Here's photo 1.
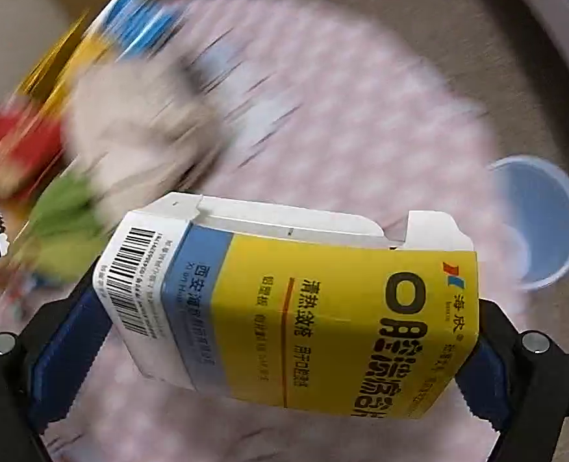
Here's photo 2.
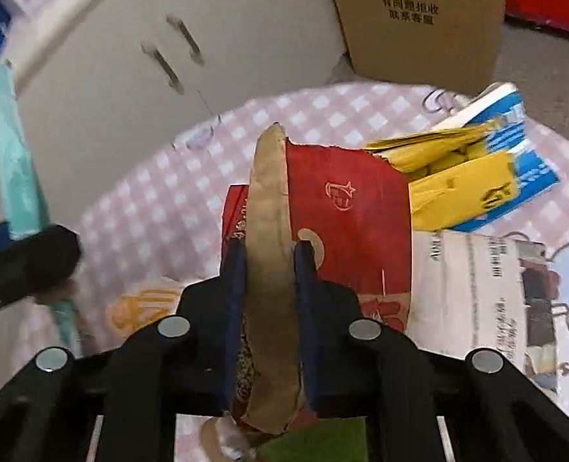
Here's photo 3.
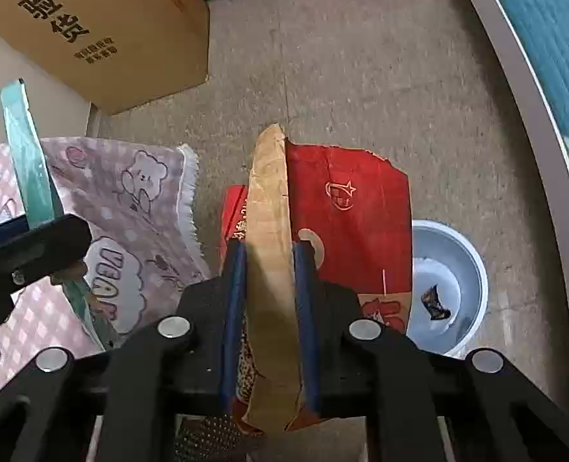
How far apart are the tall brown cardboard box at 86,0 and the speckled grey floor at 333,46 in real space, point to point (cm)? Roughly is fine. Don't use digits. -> seventy-two centimetres
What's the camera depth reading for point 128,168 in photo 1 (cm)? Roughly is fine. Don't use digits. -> twenty-six centimetres
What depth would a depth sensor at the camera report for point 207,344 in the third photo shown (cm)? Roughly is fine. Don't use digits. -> eight centimetres
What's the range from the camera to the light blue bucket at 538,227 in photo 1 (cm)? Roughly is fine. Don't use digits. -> seventy-five centimetres
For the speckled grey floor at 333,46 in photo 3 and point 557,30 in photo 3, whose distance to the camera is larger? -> the speckled grey floor at 333,46 in photo 3
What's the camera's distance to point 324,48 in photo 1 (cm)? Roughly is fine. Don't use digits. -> twenty-eight centimetres
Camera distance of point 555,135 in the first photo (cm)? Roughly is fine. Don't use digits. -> eighty-eight centimetres
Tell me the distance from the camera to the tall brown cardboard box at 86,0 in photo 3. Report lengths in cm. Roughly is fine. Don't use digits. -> eighty-two centimetres
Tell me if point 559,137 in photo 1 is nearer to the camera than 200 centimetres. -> yes
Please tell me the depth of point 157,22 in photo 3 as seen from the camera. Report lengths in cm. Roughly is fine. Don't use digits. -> ninety-five centimetres
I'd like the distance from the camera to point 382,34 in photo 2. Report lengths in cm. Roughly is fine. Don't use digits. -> ninety-nine centimetres
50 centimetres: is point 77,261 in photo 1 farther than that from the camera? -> no
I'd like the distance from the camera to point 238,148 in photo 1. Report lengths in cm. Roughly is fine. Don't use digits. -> twenty-seven centimetres
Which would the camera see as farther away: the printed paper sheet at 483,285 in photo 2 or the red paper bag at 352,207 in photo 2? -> the printed paper sheet
